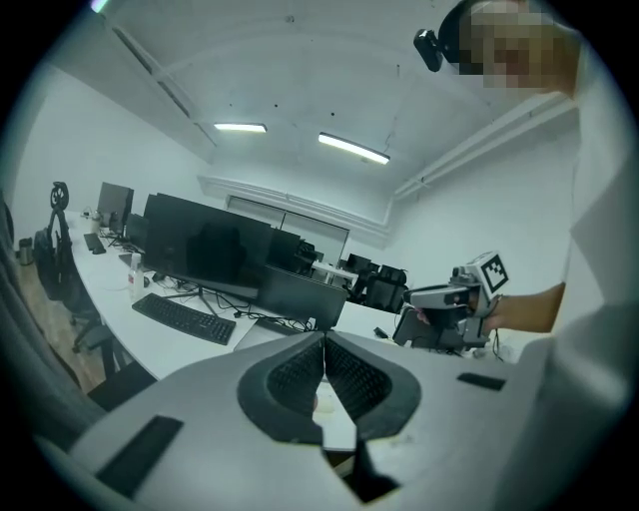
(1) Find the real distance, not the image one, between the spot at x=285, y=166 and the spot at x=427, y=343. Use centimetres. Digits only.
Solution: 414
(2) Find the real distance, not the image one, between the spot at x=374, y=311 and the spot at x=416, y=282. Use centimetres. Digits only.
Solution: 133
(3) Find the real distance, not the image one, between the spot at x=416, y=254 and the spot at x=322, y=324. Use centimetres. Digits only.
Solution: 235
